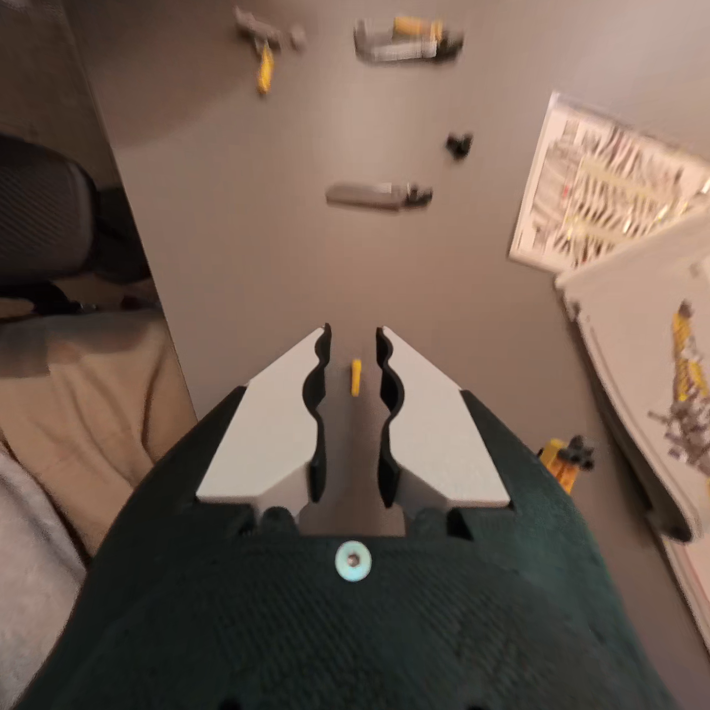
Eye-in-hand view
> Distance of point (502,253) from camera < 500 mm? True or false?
True.
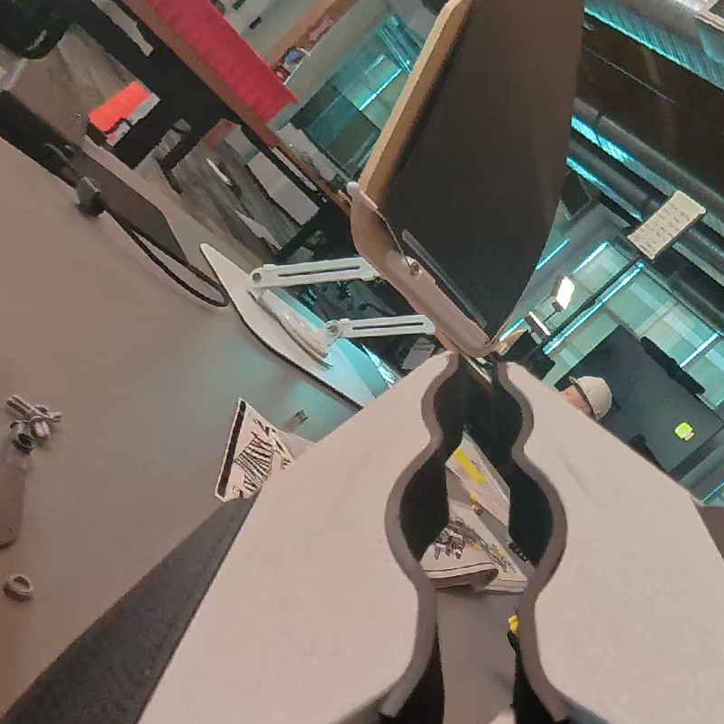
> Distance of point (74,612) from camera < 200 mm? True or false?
False.
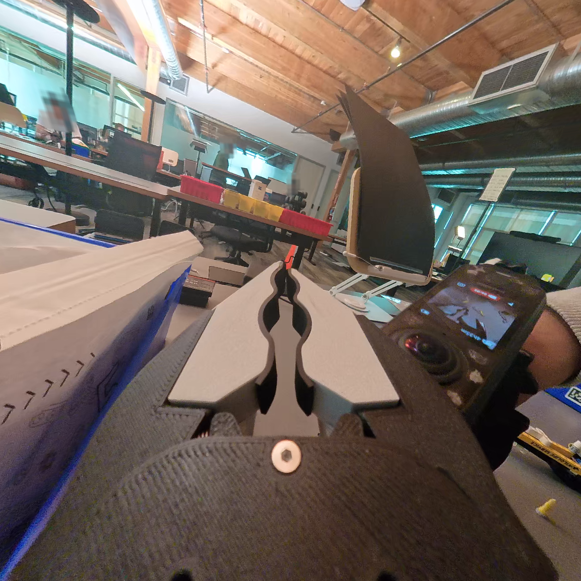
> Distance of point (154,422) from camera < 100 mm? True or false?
True.
